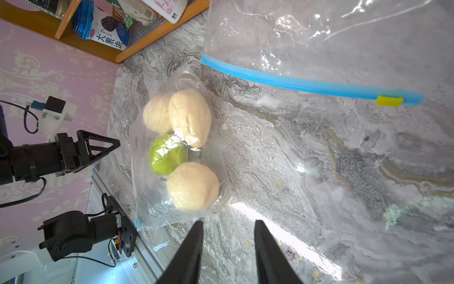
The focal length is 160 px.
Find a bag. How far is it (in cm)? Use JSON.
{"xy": [180, 178], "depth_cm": 24.1}
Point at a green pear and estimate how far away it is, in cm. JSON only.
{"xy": [168, 154], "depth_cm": 27.5}
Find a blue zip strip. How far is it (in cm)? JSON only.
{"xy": [305, 85], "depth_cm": 20.2}
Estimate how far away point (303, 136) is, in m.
0.201
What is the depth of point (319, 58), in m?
0.195
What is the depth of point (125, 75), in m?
0.526
